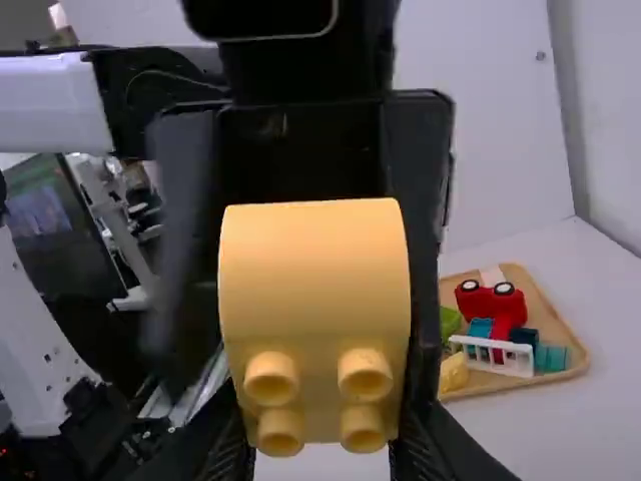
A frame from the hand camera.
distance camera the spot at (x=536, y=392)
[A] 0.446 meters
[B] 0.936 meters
A

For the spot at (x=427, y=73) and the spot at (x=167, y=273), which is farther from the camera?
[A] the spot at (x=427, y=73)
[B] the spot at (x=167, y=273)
A

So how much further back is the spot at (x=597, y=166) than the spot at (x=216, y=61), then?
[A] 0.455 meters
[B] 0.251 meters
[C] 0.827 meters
A

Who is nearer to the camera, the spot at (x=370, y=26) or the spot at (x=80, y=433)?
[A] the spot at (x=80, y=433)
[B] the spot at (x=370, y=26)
B

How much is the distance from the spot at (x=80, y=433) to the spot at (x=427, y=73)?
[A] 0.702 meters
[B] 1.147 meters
A

